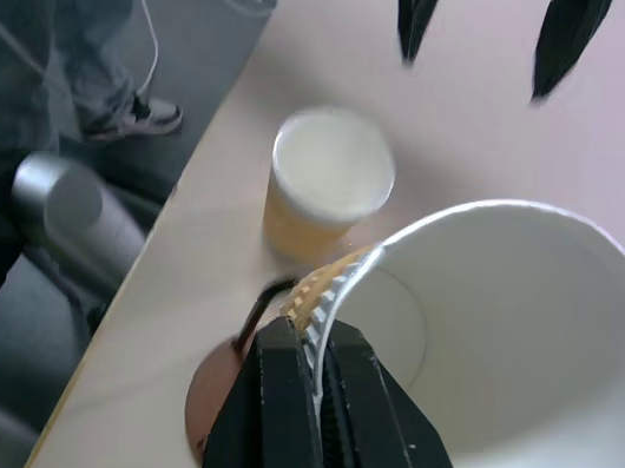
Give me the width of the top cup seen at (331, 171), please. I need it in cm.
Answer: 7 cm
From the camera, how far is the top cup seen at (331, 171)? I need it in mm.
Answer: 282 mm
